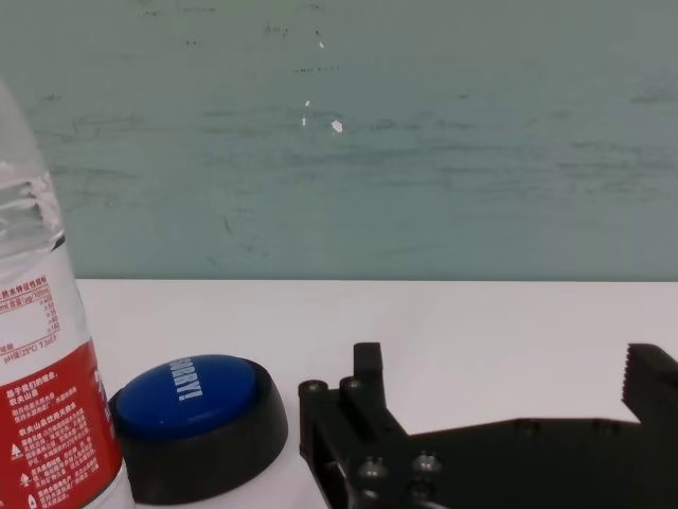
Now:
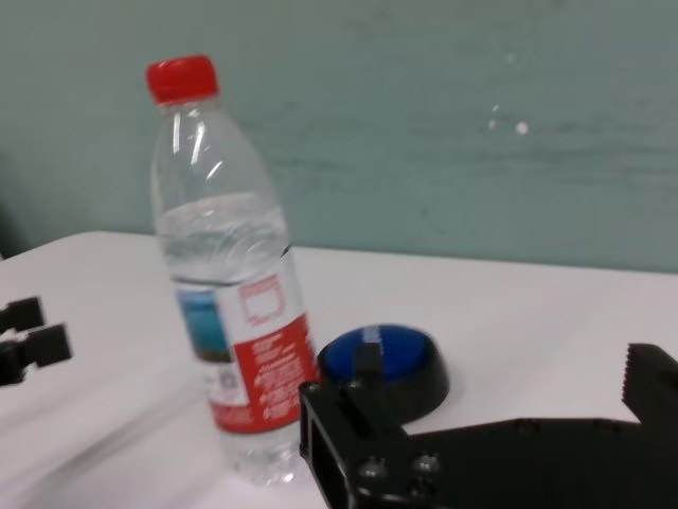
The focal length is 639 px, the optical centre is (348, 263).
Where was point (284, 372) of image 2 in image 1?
[59, 434]
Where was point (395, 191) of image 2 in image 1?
[190, 202]
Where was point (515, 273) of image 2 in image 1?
[336, 290]
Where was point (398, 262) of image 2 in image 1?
[197, 287]
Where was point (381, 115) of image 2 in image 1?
[170, 110]
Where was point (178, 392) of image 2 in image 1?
out of view
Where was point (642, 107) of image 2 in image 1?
[462, 104]
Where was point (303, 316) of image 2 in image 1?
[87, 346]
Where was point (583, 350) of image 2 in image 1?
[432, 366]
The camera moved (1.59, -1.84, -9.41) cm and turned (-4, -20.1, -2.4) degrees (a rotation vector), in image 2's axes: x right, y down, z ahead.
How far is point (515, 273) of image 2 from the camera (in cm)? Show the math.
Match in image 1: (336, 290)
Lens distortion: small
Without the rotation = (336, 290) rotated by (4, 20.1, 2.4) degrees = (568, 250)
Disparity in x = 568 - 515 = 53 px
Pixels from centre = 568 - 348 = 220 px
Depth = (focal length * move right - pixels from centre * move ahead) / disparity = (639 * 1.59 - 220 * (-9.41)) / 53 = (1016.01 - (-2070.2)) / 53 = 3086.21 / 53 = 58.2 cm
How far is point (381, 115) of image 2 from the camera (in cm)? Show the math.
Match in image 1: (170, 110)
Lens distortion: small
Without the rotation = (170, 110) rotated by (4, 20.1, 2.4) degrees = (405, 65)
Disparity in y = 65 - 115 = -50 px
Pixels from centre = 65 - 263 = -198 px
Depth = (focal length * move down - pixels from centre * move ahead) / disparity = (639 * (-1.84) - (-198) * (-9.41)) / (-50) = (-1175.76 - 1863.18) / (-50) = -3038.94 / (-50) = 60.8 cm
